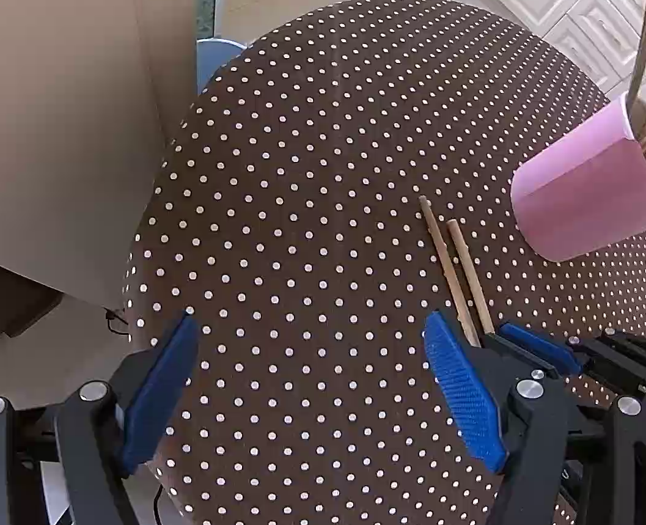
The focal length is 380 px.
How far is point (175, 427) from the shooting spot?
0.497 ft

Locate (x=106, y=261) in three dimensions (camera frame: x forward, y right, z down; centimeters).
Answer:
(48.9, -31.6, 0.6)

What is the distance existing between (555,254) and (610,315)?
0.303 ft

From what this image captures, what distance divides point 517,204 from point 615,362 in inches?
5.15

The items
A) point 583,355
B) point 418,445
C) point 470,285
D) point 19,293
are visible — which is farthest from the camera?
point 19,293

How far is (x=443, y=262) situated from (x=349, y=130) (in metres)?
0.09

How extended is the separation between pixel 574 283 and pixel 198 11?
90.7cm

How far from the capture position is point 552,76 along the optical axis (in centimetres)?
28.7

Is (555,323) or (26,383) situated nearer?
(555,323)

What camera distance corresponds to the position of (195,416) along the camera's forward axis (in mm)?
155

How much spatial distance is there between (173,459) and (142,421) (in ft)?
0.33

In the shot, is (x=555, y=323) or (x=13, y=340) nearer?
(x=555, y=323)

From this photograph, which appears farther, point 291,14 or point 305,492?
point 291,14

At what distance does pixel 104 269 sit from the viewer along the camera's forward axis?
509 mm

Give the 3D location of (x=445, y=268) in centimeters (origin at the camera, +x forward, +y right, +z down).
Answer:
(20.2, 6.8, 0.4)

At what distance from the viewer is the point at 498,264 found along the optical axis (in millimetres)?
216

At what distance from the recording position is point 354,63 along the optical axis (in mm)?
219

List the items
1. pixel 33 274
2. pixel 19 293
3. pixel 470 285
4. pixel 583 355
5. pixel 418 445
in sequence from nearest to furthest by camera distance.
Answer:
pixel 583 355 → pixel 418 445 → pixel 470 285 → pixel 33 274 → pixel 19 293

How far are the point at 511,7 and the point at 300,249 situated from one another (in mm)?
1858

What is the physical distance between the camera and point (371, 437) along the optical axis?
0.17m

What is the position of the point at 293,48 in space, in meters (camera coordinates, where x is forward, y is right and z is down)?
(0.209, -0.018, -0.134)

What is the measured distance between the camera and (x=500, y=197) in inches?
8.96

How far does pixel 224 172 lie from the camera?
182 mm
